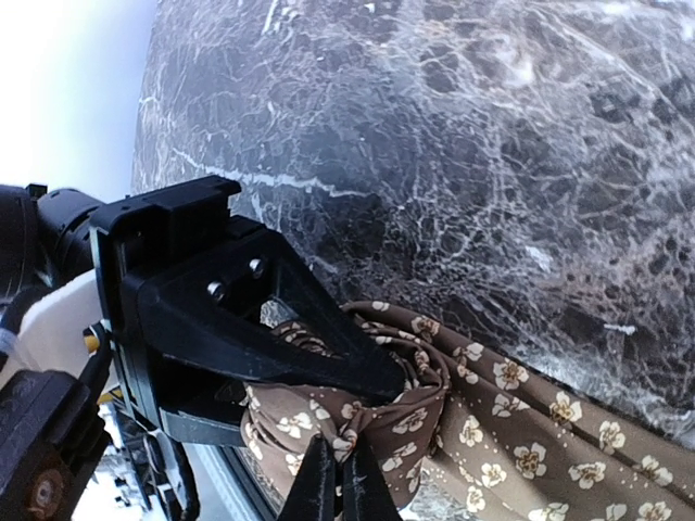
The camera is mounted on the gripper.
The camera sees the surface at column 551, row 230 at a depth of 3.4 inches.
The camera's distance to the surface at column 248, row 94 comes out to 8.1 inches.
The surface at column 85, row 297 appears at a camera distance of 4.4 inches.
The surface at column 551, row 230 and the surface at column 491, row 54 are 2.1 inches apart.
